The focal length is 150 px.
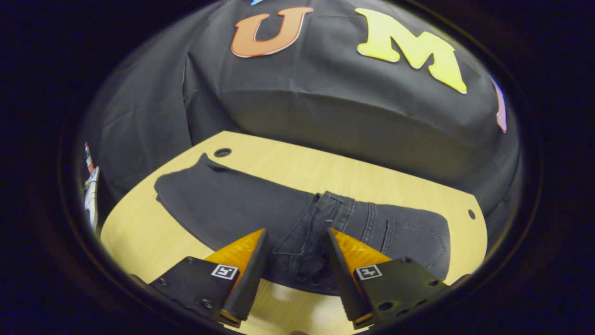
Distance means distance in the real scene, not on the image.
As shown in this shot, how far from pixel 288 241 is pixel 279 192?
10.7cm

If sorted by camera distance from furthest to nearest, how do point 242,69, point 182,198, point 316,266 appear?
point 242,69, point 182,198, point 316,266

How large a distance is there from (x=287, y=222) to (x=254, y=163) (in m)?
0.20

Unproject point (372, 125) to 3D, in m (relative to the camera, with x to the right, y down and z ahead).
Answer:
(0.198, -0.141, 0.350)

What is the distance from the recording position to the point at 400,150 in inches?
14.11

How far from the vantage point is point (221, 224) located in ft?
0.63

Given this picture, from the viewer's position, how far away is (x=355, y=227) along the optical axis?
7.55 inches

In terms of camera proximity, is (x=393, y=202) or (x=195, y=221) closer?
(x=195, y=221)

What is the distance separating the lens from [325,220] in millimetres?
202

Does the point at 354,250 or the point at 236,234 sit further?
the point at 236,234

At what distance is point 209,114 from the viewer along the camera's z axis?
18.78 inches

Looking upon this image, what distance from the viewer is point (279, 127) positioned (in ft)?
1.45

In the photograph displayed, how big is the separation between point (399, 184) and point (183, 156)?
0.63 metres

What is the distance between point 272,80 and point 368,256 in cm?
46.1

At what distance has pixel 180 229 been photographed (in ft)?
0.57

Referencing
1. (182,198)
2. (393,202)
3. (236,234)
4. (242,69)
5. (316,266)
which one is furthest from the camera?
(242,69)

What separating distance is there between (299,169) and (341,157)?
0.493ft

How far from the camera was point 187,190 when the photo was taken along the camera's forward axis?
9.17 inches

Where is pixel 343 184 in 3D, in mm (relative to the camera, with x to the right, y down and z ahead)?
(100, 31, 323)

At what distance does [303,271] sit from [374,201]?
221 mm

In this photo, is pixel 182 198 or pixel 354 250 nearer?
pixel 354 250

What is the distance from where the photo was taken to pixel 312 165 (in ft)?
1.22

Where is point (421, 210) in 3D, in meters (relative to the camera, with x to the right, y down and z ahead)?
(0.258, 0.092, 0.223)
